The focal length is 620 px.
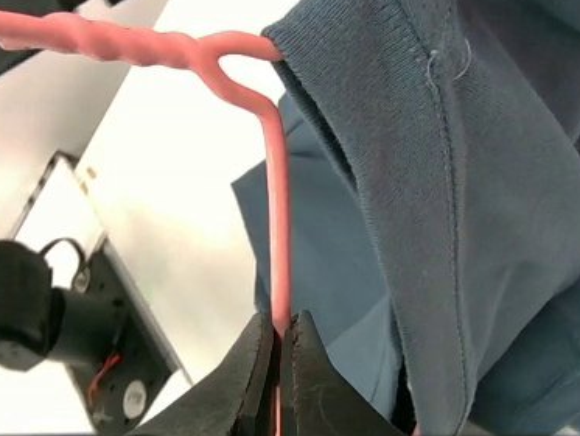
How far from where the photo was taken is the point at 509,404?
0.28 metres

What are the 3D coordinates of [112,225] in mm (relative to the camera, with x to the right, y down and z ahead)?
(-181, 8, 633)

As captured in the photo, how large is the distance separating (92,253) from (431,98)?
54.9cm

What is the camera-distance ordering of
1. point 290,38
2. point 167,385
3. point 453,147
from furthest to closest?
point 167,385
point 453,147
point 290,38

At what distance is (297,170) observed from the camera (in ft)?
1.24

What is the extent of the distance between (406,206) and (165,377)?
14.90 inches

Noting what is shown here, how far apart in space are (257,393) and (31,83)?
733 mm

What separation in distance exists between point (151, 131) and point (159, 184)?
2.88 inches

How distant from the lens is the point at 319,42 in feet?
0.39

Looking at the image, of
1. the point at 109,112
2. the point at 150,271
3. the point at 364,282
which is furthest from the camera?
the point at 109,112

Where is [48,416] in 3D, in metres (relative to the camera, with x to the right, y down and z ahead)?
(-0.236, 0.195, 0.599)

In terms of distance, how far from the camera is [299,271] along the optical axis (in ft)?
1.21

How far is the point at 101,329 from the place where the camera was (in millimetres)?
519

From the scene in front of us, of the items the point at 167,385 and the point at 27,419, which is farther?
the point at 27,419

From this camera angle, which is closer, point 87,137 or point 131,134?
point 131,134

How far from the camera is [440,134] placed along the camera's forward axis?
0.14 m

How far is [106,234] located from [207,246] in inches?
6.93

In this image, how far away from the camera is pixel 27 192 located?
0.81 metres

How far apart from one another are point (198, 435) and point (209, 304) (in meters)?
0.41

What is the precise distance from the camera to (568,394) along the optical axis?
26.7 centimetres

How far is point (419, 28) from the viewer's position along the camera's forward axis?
0.419 feet

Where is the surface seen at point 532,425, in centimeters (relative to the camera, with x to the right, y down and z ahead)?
(11.1, 9.5, 27.3)

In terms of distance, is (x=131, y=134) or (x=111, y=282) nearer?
(x=111, y=282)
